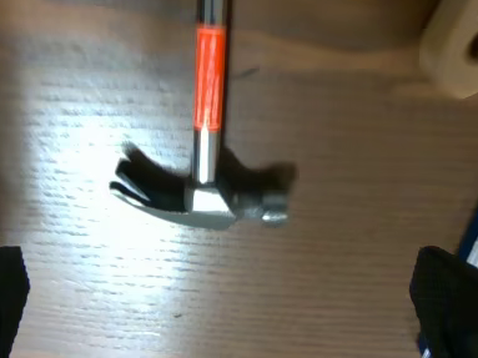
Question: For someone looking through this camera's viewfinder, is the beige handle on their left or right?
Answer: right

Question: In a left-right mirrored copy of this photo, which side shows the beige handle, left or right?
Answer: left

